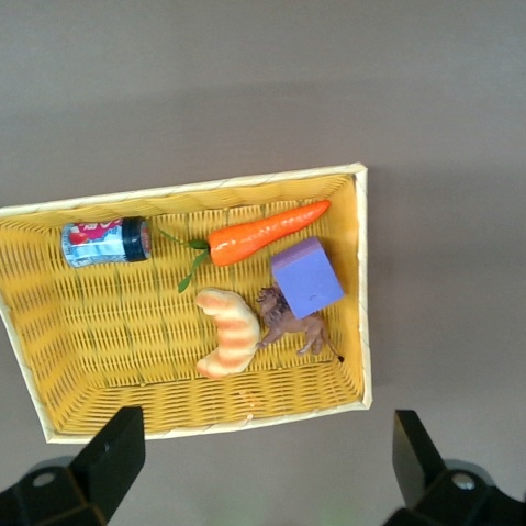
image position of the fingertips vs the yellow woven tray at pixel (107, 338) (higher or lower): Lower.
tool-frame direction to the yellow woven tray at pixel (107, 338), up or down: Down.
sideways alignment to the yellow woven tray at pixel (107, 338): 22.4 centimeters to the left.
